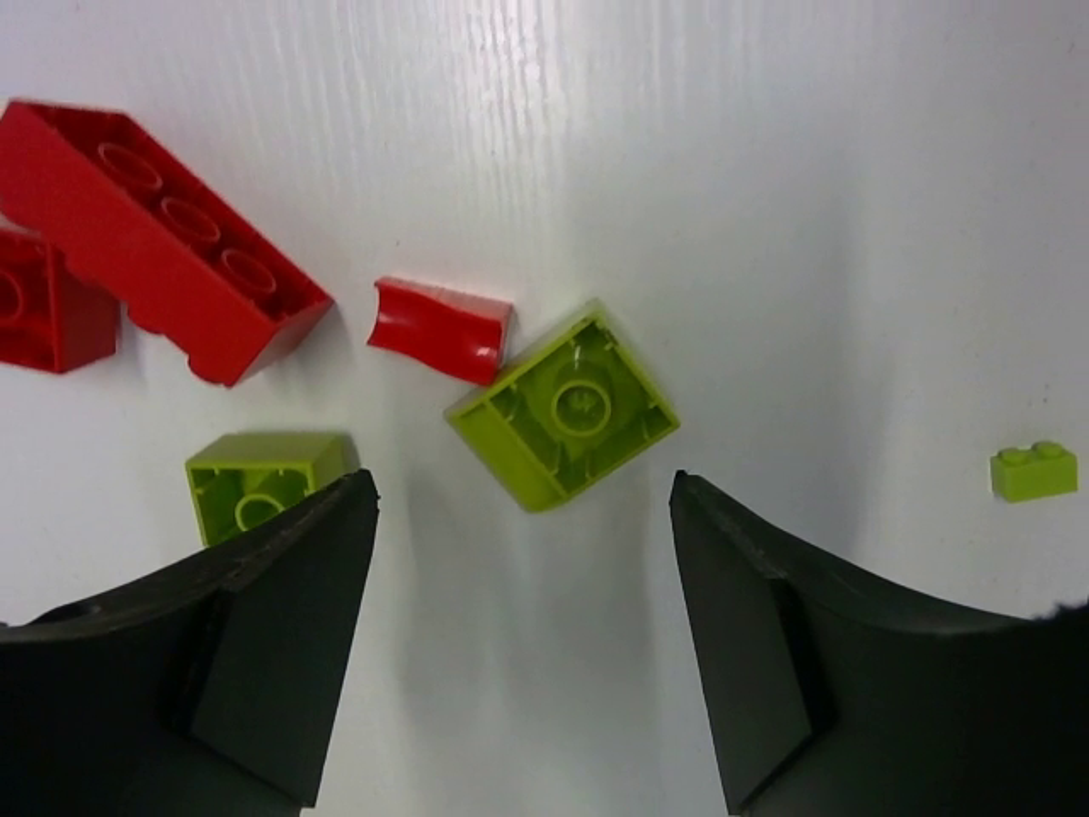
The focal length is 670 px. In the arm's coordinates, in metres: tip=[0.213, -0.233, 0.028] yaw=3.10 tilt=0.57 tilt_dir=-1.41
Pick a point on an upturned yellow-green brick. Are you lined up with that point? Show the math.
Upturned yellow-green brick: pixel (565, 407)
Where the gripper would land: (525, 479)
Offset right in the image: about 0.009 m
Offset up in the image: about 0.017 m
Image right, in the arm's axes = (cos(yaw), sin(yaw)) = (cos(3.10), sin(3.10)) = (-0.999, 0.042)
Image up, in the arm's axes = (-sin(yaw), cos(yaw)) = (-0.042, -0.999)
Move = offset right * image right + offset up * image up = 0.009 * (-0.999, 0.042) + 0.017 * (-0.042, -0.999) = (-0.010, -0.017) m
Target = tip + move = (0.213, -0.233) + (-0.010, -0.017) = (0.203, -0.250) m
Distance to move = sqrt((-0.010)^2 + (-0.017)^2) = 0.01972 m
Lined up (within 0.02 m)? 0.01972 < 0.02, so yes
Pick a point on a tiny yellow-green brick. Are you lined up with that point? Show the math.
Tiny yellow-green brick: pixel (1033, 472)
Where the gripper would land: (525, 479)
Offset right in the image: about 0.121 m
Offset up in the image: about -0.001 m
Image right, in the arm's axes = (cos(yaw), sin(yaw)) = (cos(3.10), sin(3.10)) = (-0.999, 0.042)
Image up, in the arm's axes = (-sin(yaw), cos(yaw)) = (-0.042, -0.999)
Move = offset right * image right + offset up * image up = 0.121 * (-0.999, 0.042) + (-0.001) * (-0.042, -0.999) = (-0.121, 0.006) m
Target = tip + move = (0.213, -0.233) + (-0.121, 0.006) = (0.092, -0.227) m
Distance to move = sqrt((-0.121)^2 + 0.006^2) = 0.121 m
Lined up (within 0.02 m)? 0.121 >= 0.02, so no
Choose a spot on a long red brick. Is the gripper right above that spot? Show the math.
Long red brick: pixel (162, 239)
Where the gripper would land: (525, 479)
Offset right in the image: about -0.068 m
Offset up in the image: about 0.056 m
Image right, in the arm's axes = (cos(yaw), sin(yaw)) = (cos(3.10), sin(3.10)) = (-0.999, 0.042)
Image up, in the arm's axes = (-sin(yaw), cos(yaw)) = (-0.042, -0.999)
Move = offset right * image right + offset up * image up = -0.068 * (-0.999, 0.042) + 0.056 * (-0.042, -0.999) = (0.066, -0.059) m
Target = tip + move = (0.213, -0.233) + (0.066, -0.059) = (0.279, -0.292) m
Distance to move = sqrt(0.066^2 + (-0.059)^2) = 0.089 m
Lined up (within 0.02 m)? 0.089 >= 0.02, so no
